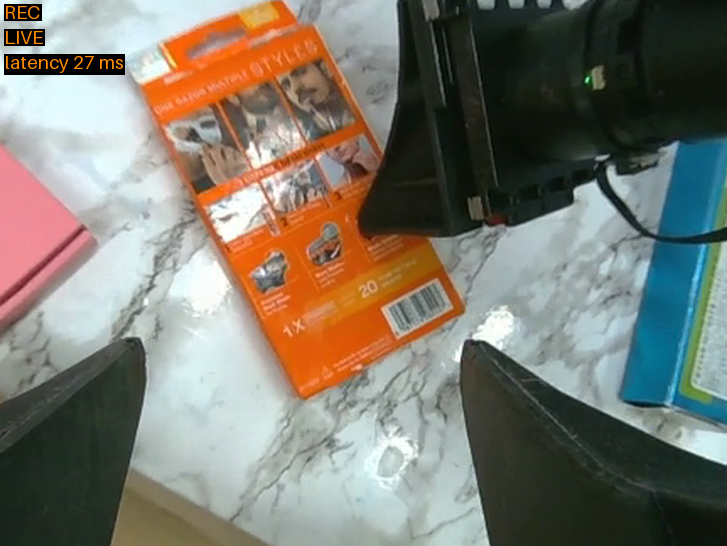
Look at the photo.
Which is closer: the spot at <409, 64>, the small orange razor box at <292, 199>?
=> the spot at <409, 64>
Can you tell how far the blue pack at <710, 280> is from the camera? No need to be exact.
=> 372 millimeters
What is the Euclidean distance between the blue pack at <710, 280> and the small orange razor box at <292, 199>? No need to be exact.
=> 234 millimeters
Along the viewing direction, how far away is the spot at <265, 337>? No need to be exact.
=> 348 millimeters
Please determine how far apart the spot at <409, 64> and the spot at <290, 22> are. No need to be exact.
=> 114 millimeters
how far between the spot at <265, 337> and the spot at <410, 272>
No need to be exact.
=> 84 millimeters
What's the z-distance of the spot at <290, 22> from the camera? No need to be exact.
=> 355 millimeters
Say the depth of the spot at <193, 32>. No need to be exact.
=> 343 millimeters
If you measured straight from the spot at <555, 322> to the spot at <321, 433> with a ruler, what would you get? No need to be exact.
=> 151 millimeters
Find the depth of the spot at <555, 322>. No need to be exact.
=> 390 millimeters
